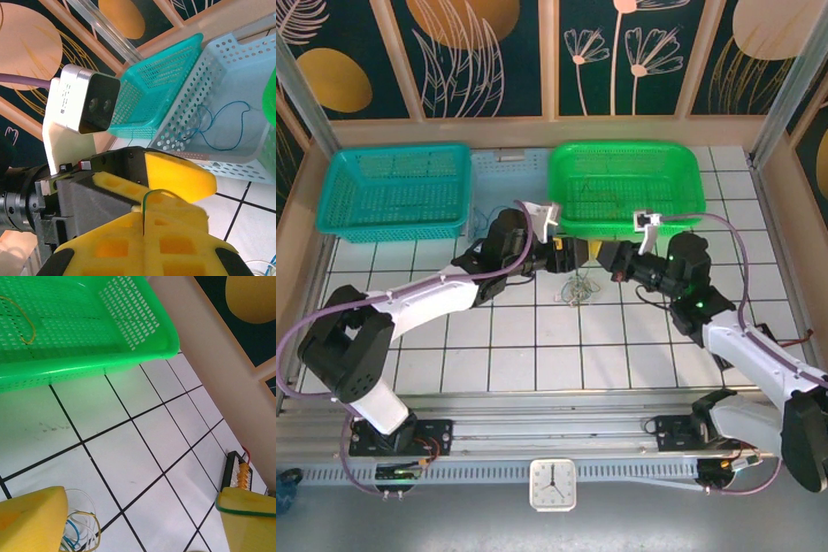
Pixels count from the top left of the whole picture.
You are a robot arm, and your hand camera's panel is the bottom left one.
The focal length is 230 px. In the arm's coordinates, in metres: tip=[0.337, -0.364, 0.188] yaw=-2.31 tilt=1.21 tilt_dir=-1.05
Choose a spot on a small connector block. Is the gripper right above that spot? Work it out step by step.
Small connector block: at (238, 472)
Going straight down, the gripper lands at: (20, 542)
Error right in the picture: about 0.378 m
Error up in the picture: about 0.155 m
Picture right, in the arm's axes = (cos(yaw), sin(yaw)) = (cos(-2.31), sin(-2.31)) = (-0.674, -0.739)
Picture up, in the arm's axes = (-sin(yaw), cos(yaw)) = (0.739, -0.674)
Move = error right * picture right + error up * picture up = 0.378 * (-0.674, -0.739) + 0.155 * (0.739, -0.674) = (-0.140, -0.384) m
Goal = tip + move = (0.337, -0.364) + (-0.140, -0.384) = (0.197, -0.748) m
Length of the move = sqrt((-0.140)^2 + (-0.384)^2) = 0.409 m
Lined up (within 0.02 m)? 0.409 >= 0.02, so no
